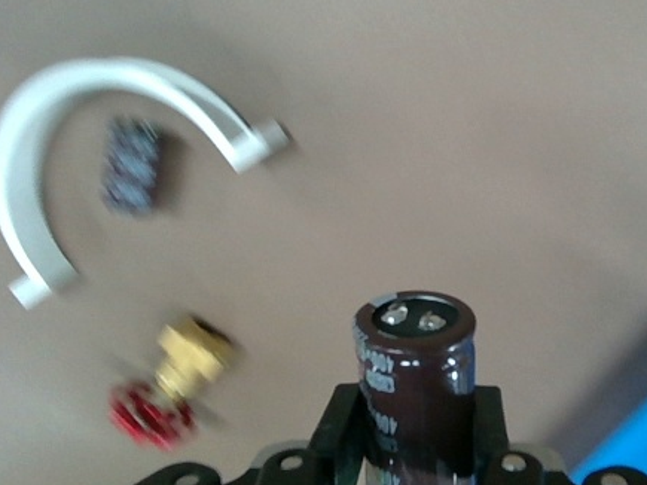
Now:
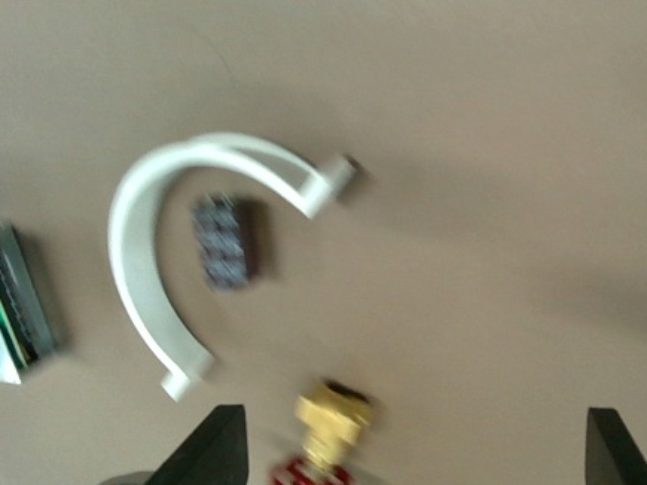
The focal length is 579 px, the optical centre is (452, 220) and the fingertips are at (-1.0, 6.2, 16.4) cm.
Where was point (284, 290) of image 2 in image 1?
[178, 225]
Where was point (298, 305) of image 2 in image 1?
[187, 242]
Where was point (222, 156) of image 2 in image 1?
[158, 89]
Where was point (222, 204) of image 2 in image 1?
[143, 132]
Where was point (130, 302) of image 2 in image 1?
[2, 199]
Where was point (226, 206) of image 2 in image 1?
[148, 135]
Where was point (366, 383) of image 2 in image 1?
[232, 326]
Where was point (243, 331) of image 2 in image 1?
[118, 253]
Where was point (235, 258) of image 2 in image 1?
[144, 185]
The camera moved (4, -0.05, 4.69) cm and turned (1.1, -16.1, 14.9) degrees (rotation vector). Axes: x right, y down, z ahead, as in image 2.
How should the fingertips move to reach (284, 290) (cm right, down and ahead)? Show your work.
Match in image 1: (178, 225)
Lens distortion: small
Without the rotation = (178, 225) rotated by (-1.1, 16.1, -14.9) degrees = (367, 280)
Shift in x = 367 - 284 = 83 px
Pixels from centre = 367 - 452 = -85 px
Depth = (focal length · move right - pixels from centre · move ahead) / shift = (579 · 4 - (-85) · 4.69) / 83 = (2316 - (-398.65)) / 83 = 2714.65 / 83 = 32.7 cm
Right of the camera = (x - centre x) · depth / focal length = (284 - 452) · 32.7 / 579 = -9.5 cm
Down from the camera = (y - centre y) · depth / focal length = (290 - 220) · 32.7 / 579 = 4.0 cm
From the fingertips = (right, down, depth) - fingertips = (-9.5, 4.0, 32.7) - (-1.0, 6.2, 16.4) = (-8.5, -2.2, 16.3) cm
If I closed now, would that point be between the fingertips? no
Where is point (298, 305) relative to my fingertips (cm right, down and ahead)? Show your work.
Match in image 1: (187, 242)
Lens distortion: small
Without the rotation = (187, 242) rotated by (-1.1, 16.1, -14.9) degrees = (378, 293)
Shift in x = 378 - 298 = 80 px
Pixels from centre = 378 - 452 = -74 px
Depth = (focal length · move right - pixels from centre · move ahead) / shift = (579 · 4 - (-74) · 4.69) / 80 = (2316 - (-347.06)) / 80 = 2663.06 / 80 = 33.3 cm
Right of the camera = (x - centre x) · depth / focal length = (298 - 452) · 33.3 / 579 = -8.9 cm
Down from the camera = (y - centre y) · depth / focal length = (305 - 220) · 33.3 / 579 = 4.9 cm
From the fingertips = (right, down, depth) - fingertips = (-8.9, 4.9, 33.3) - (-1.0, 6.2, 16.4) = (-7.9, -1.3, 16.9) cm
If I closed now, would that point be between the fingertips? no
